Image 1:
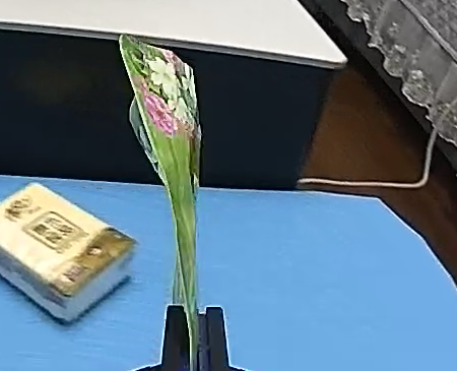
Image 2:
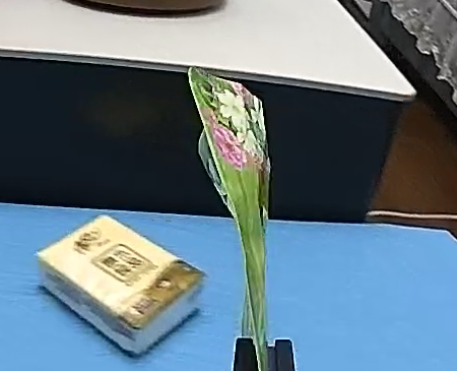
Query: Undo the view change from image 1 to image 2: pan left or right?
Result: right
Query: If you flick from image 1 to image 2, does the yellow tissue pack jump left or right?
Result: right
